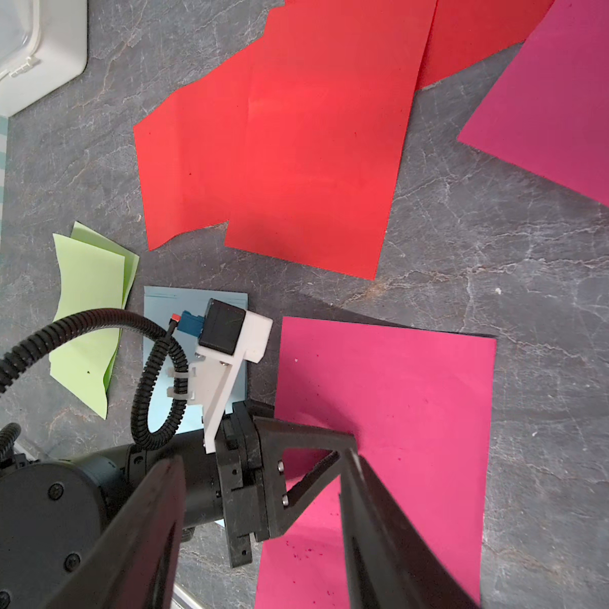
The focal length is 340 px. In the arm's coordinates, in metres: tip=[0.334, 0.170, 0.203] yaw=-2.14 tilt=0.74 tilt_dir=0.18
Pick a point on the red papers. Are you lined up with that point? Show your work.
Red papers: pixel (302, 159)
Where the gripper would land if lowered straight down: (391, 380)
Error right in the picture ≈ -0.070 m
Error up in the picture ≈ 0.174 m
Picture right, in the arm's axes = (cos(yaw), sin(yaw)) = (cos(-2.14), sin(-2.14)) = (-0.539, -0.842)
Picture up, in the arm's axes = (-sin(yaw), cos(yaw)) = (0.842, -0.539)
Move = error right × picture right + error up × picture up = -0.070 × (-0.539, -0.842) + 0.174 × (0.842, -0.539) = (0.184, -0.035) m
Goal = tip + move = (0.334, 0.170) + (0.184, -0.035) = (0.518, 0.135) m
Length of the move = √(0.184² + (-0.035)²) = 0.187 m
Lined up (within 0.02 m)? 0.187 ≥ 0.02, so no
